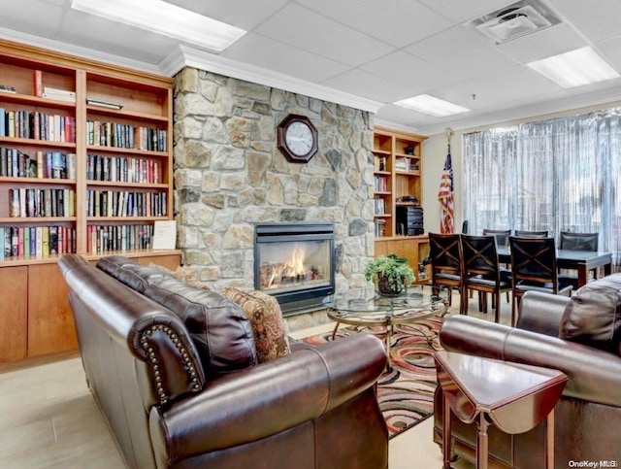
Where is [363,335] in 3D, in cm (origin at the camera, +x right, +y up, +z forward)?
(21, -40, 161)

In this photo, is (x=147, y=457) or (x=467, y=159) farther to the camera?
(x=467, y=159)

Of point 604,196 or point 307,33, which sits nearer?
point 307,33

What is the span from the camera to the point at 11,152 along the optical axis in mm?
3154

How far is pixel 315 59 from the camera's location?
3678mm

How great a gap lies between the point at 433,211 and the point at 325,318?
2.98 m

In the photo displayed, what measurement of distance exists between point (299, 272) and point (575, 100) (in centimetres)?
389

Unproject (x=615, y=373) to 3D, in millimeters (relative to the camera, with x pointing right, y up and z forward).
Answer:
(978, -445, 1295)

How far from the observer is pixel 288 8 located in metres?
2.79

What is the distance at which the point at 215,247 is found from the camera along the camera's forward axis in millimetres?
3727

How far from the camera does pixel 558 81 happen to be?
14.2ft

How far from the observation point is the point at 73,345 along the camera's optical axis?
3.19 meters

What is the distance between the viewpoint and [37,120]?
3.23 meters

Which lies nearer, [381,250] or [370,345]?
[370,345]

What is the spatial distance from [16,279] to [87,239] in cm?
64

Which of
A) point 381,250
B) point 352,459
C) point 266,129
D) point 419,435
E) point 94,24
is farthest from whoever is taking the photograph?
point 381,250

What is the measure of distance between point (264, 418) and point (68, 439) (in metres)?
1.48

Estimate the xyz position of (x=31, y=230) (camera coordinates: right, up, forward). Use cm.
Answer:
(-226, 3, 328)

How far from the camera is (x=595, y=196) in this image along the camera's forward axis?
15.7ft

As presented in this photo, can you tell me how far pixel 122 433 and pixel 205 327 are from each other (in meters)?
0.81

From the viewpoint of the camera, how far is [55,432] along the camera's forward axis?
214 centimetres

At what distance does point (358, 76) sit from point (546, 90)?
7.47 feet

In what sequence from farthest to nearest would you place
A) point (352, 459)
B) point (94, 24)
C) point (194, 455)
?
point (94, 24)
point (352, 459)
point (194, 455)
